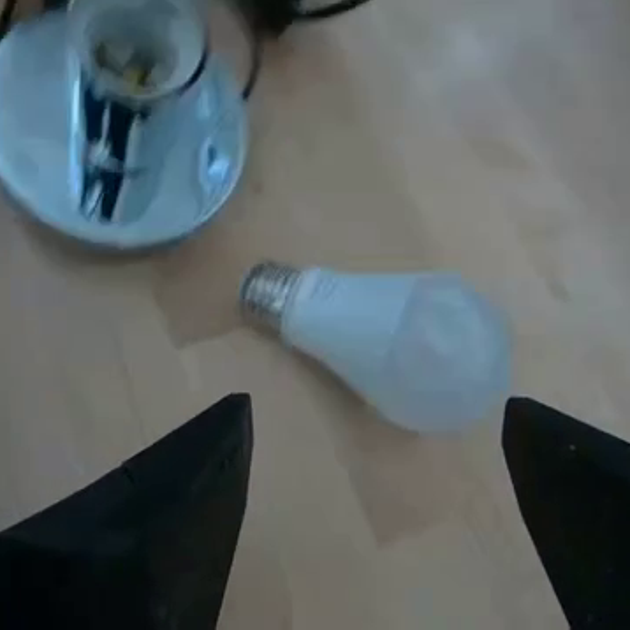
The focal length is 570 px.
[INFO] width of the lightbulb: 0.049 m
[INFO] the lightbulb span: 0.083 m
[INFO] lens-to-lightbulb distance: 0.197 m
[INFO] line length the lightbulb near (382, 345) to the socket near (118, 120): 0.127 m
